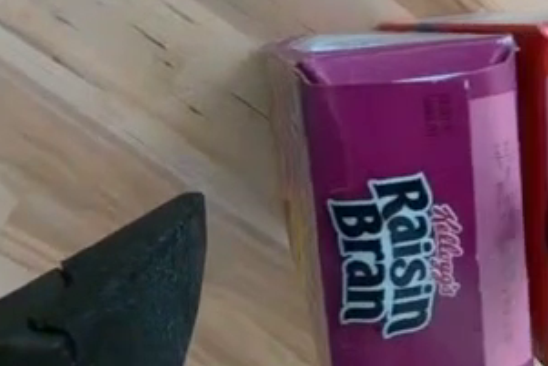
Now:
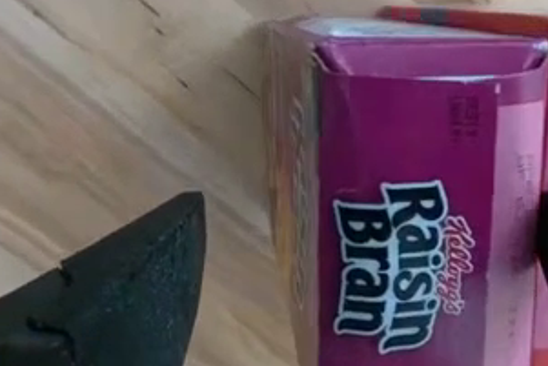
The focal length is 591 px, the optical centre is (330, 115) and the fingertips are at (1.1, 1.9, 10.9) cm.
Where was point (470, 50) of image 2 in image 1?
[441, 51]
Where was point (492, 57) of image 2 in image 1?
[461, 56]
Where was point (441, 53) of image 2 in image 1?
[413, 57]
